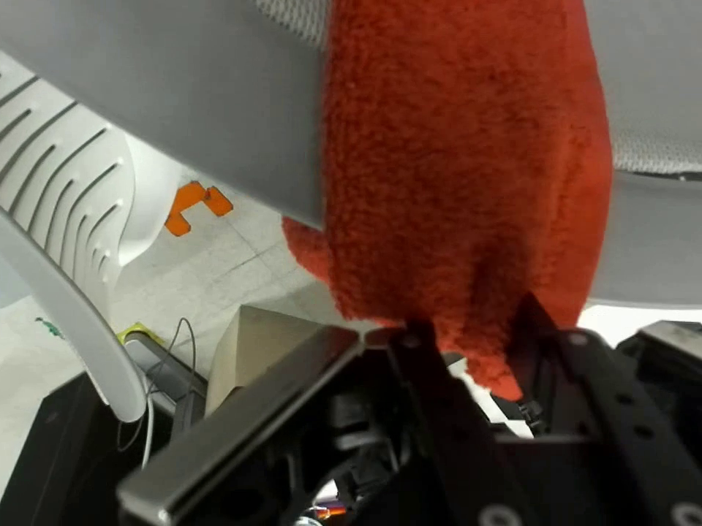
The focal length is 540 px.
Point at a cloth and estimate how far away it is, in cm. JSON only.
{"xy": [467, 155], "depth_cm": 13.7}
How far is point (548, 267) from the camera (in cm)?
15.0
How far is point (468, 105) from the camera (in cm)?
13.7
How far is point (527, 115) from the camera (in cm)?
13.9
